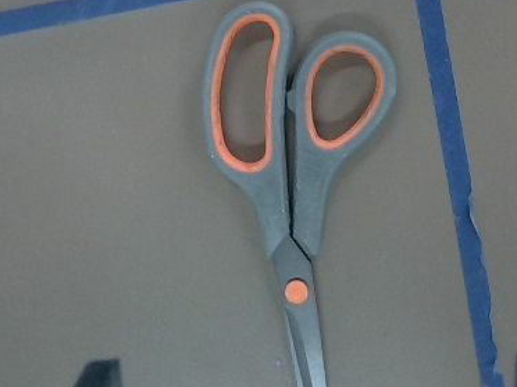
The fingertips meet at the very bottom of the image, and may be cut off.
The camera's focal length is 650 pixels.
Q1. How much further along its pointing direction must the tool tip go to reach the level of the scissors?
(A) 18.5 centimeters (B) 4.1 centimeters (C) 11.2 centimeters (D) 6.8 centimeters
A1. C

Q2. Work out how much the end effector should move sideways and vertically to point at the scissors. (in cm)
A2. 0.3 centimeters to the left; 1.4 centimeters up

